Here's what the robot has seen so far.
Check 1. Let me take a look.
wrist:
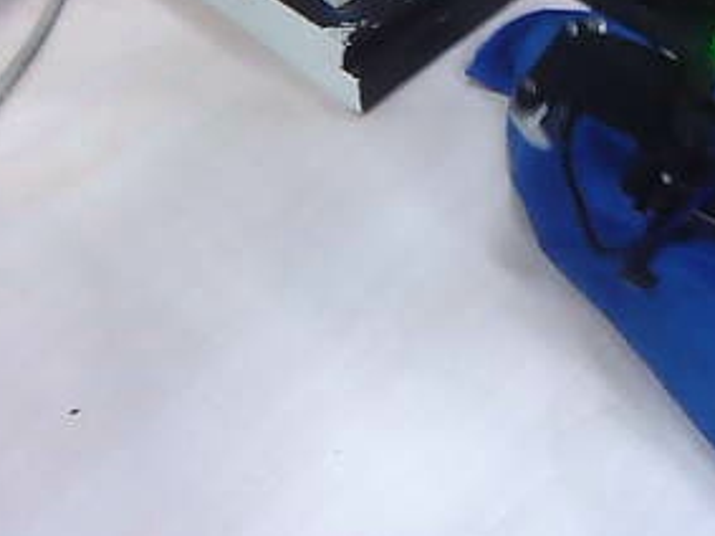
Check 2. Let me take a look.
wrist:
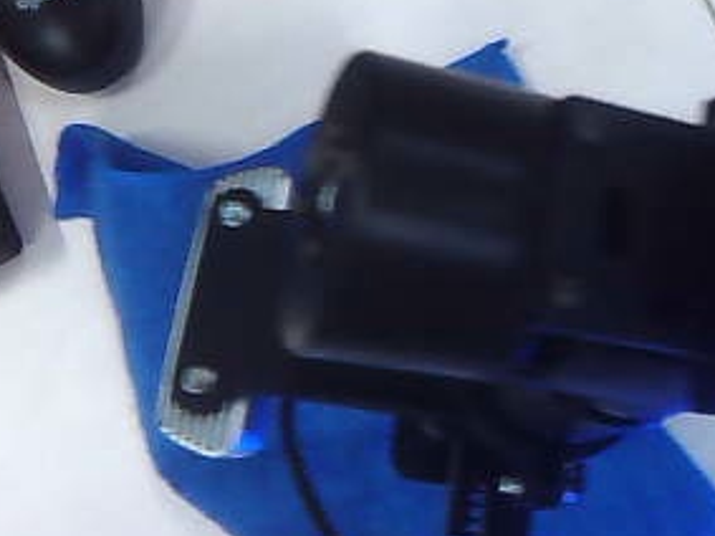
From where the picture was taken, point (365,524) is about 42 centimetres away.
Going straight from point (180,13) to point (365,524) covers 21 centimetres.
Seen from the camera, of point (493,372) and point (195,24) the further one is point (195,24).
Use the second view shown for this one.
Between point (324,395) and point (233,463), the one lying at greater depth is point (233,463).
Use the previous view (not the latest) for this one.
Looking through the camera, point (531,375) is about 58 centimetres away.
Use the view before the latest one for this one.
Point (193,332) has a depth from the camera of 60 centimetres.
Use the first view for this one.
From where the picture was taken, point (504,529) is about 54 centimetres away.
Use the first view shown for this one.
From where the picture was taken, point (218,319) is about 60 centimetres away.
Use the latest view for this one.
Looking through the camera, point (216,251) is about 31 centimetres away.
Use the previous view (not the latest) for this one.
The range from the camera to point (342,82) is 67 centimetres.
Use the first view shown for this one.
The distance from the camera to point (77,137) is 66 centimetres.
